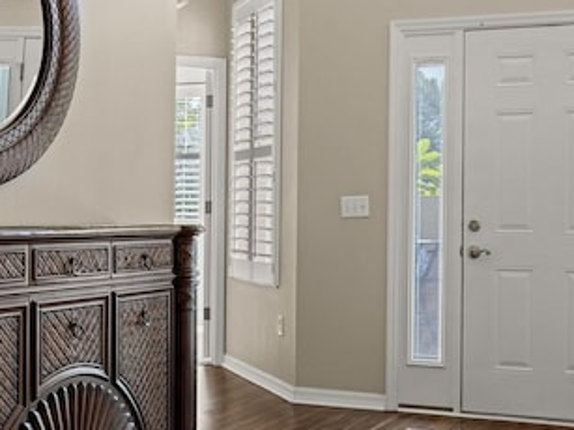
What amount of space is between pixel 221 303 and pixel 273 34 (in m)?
1.97

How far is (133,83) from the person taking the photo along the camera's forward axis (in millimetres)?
3892

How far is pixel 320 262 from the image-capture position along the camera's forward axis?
5.62m

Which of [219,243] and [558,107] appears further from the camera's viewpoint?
[219,243]

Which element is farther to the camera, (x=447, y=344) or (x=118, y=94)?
(x=447, y=344)

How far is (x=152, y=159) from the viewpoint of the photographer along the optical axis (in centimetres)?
400

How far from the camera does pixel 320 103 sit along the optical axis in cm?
562

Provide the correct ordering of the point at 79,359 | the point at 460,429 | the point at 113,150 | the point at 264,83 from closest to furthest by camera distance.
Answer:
the point at 79,359 → the point at 113,150 → the point at 460,429 → the point at 264,83

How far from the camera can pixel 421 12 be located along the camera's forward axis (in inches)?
211

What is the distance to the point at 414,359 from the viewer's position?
17.7 ft

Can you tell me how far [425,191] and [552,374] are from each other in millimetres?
1176

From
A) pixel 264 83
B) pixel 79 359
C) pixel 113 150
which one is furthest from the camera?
pixel 264 83

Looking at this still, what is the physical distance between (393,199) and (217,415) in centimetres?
149

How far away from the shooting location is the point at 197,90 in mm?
6939

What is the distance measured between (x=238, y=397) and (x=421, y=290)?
4.17 feet

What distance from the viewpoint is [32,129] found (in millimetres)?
3362

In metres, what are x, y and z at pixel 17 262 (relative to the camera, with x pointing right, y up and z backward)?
(-0.76, -0.14, -2.90)

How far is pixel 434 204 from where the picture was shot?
211 inches

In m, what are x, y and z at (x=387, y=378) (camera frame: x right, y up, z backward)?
(0.55, -0.89, -5.42)

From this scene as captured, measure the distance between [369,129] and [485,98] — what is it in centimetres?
67

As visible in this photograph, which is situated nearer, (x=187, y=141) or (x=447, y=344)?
(x=447, y=344)

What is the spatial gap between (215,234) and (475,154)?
2316 mm

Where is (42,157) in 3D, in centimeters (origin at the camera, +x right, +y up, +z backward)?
(-83, 19, -344)
